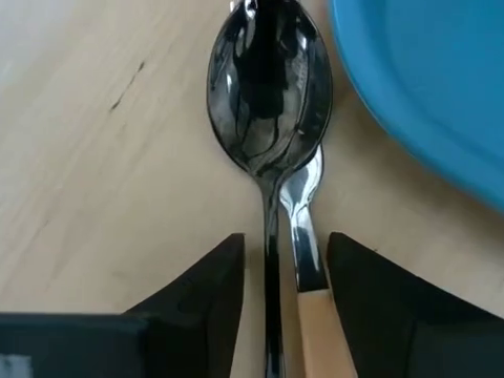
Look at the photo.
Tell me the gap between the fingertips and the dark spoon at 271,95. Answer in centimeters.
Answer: 5.0 centimetres
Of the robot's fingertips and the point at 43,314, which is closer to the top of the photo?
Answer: the robot's fingertips
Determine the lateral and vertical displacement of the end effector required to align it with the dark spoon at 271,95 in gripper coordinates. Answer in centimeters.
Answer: left by 0.4 centimetres / up by 4.8 centimetres
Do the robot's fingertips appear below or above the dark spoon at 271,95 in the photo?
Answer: below
